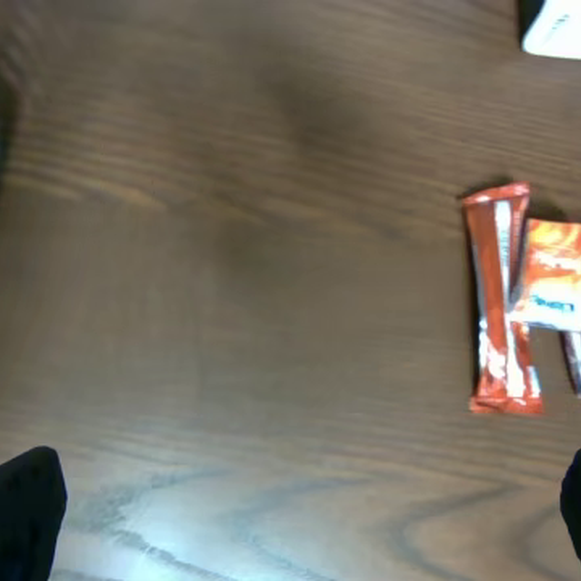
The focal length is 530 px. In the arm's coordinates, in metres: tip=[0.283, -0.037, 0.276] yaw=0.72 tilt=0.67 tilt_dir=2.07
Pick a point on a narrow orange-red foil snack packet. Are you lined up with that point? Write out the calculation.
Narrow orange-red foil snack packet: at (494, 207)
Where the gripper would land if lowered straight down: (239, 414)
Error right in the picture ≈ 0.189 m
Error up in the picture ≈ 0.158 m
Picture right, in the arm's axes = (cos(yaw), sin(yaw)) = (cos(0.72), sin(0.72)) = (0.752, 0.659)
Picture up, in the arm's axes = (-sin(yaw), cos(yaw)) = (-0.659, 0.752)
Move = error right × picture right + error up × picture up = 0.189 × (0.752, 0.659) + 0.158 × (-0.659, 0.752) = (0.038, 0.243) m
Target = tip + move = (0.283, -0.037) + (0.038, 0.243) = (0.321, 0.206) m
Distance to move = √(0.038² + 0.243²) = 0.246 m
Lined up (within 0.02 m)? 0.246 ≥ 0.02, so no
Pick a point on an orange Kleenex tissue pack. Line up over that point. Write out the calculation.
Orange Kleenex tissue pack: at (552, 292)
Where the gripper would land if lowered straight down: (239, 414)
Error right in the picture ≈ 0.206 m
Error up in the picture ≈ 0.084 m
Picture right, in the arm's axes = (cos(yaw), sin(yaw)) = (cos(0.72), sin(0.72)) = (0.752, 0.659)
Picture up, in the arm's axes = (-sin(yaw), cos(yaw)) = (-0.659, 0.752)
Move = error right × picture right + error up × picture up = 0.206 × (0.752, 0.659) + 0.084 × (-0.659, 0.752) = (0.100, 0.199) m
Target = tip + move = (0.283, -0.037) + (0.100, 0.199) = (0.383, 0.162) m
Distance to move = √(0.100² + 0.199²) = 0.223 m
Lined up before moving (within 0.02 m)? 0.223 ≥ 0.02, so no
